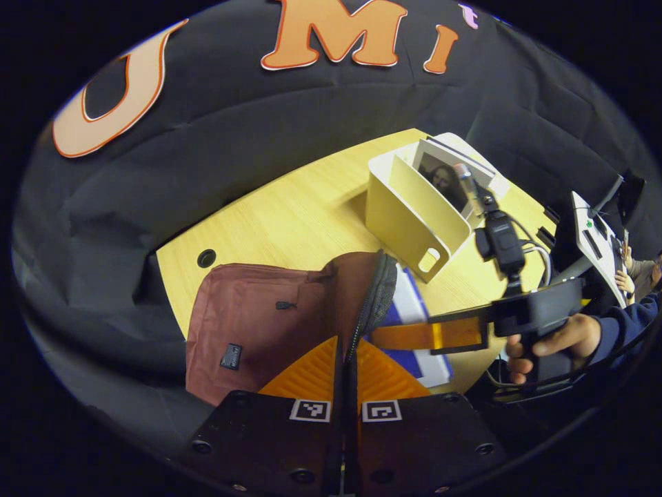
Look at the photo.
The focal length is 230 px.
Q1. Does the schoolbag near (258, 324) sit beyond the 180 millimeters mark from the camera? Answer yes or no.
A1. Yes

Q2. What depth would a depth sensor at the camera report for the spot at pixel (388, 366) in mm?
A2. 97 millimeters

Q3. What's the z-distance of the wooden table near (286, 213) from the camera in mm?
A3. 577 millimeters

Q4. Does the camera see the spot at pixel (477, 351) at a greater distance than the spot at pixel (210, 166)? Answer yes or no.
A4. No

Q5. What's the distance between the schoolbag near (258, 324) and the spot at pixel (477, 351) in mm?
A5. 448 millimeters

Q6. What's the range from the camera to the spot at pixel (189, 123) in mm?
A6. 299 millimeters

